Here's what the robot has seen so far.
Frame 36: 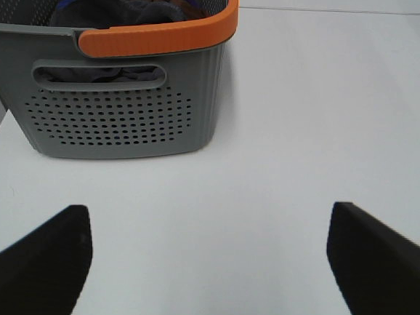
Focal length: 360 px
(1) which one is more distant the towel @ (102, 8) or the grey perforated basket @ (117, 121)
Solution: the towel
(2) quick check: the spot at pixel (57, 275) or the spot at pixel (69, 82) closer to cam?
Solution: the spot at pixel (57, 275)
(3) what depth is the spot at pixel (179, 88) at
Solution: around 346 millimeters
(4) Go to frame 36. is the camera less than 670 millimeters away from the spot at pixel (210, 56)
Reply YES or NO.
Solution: YES
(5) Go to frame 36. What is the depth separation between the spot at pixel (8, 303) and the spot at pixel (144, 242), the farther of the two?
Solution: around 295 millimeters
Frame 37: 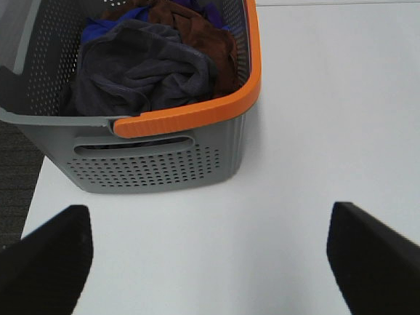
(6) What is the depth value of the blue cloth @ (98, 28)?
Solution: around 527 millimeters
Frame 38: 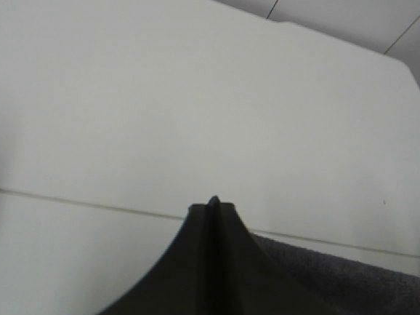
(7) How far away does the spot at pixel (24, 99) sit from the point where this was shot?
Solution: around 521 millimeters
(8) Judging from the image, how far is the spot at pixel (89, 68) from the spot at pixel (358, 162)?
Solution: around 524 millimeters
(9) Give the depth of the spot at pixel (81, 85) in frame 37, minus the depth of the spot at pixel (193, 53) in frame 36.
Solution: 144 millimeters
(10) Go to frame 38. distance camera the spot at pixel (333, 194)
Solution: around 626 millimeters
